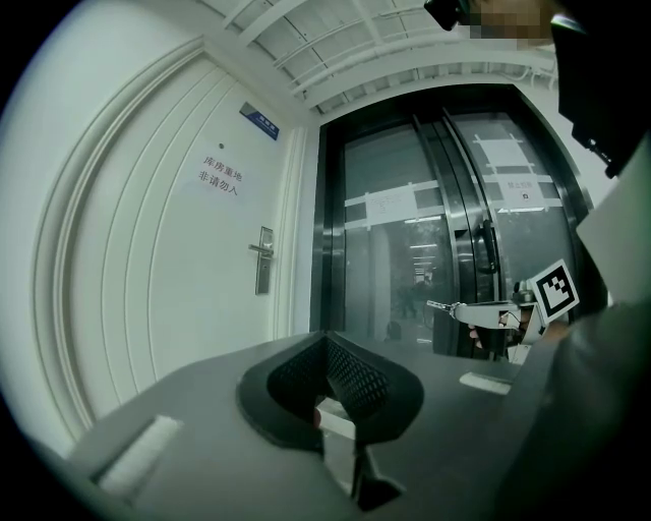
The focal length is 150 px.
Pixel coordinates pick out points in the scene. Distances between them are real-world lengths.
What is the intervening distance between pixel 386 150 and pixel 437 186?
51.3 cm

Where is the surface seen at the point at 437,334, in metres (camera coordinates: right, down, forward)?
(0.587, 0.411, 0.647)

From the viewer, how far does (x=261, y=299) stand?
691mm

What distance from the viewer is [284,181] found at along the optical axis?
851 millimetres

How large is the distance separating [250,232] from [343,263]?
60.5 cm

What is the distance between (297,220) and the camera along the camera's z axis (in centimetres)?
88.0

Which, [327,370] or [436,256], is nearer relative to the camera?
[327,370]

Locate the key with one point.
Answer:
(439, 305)

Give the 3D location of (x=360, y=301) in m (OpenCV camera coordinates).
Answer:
(0.215, 0.285, 0.920)

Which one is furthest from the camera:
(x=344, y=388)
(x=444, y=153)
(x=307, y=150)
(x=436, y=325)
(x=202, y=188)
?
(x=307, y=150)

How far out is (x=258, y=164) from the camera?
0.711 meters

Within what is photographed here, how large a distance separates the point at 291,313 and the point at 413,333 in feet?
2.207

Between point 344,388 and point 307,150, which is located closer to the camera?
point 344,388

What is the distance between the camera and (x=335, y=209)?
3.694 ft

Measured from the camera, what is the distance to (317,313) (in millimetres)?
910

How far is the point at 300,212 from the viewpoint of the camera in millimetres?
928

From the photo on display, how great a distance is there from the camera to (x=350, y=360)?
75mm

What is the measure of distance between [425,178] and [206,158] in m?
1.187
